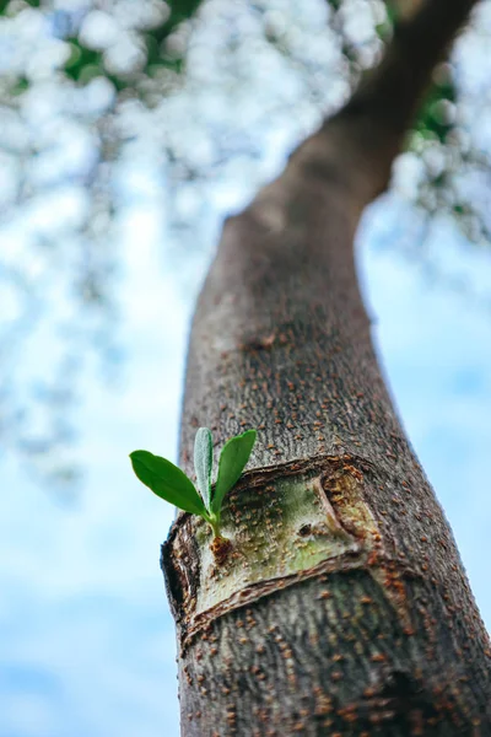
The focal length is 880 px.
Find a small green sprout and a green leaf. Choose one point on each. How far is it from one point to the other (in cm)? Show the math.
Small green sprout: at (203, 466), depth ≈ 30.7 cm
Green leaf: at (204, 463), depth ≈ 30.8 cm
Difference across the image ≈ 0.1 cm
Depth difference = 30.8 - 30.7 = 0.1 cm
Total distance = √(difference across the image² + depth difference²) = √(0.1² + 0.1²) = 0.1 cm
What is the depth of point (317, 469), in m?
0.312
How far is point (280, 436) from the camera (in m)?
0.340
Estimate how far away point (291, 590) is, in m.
0.277
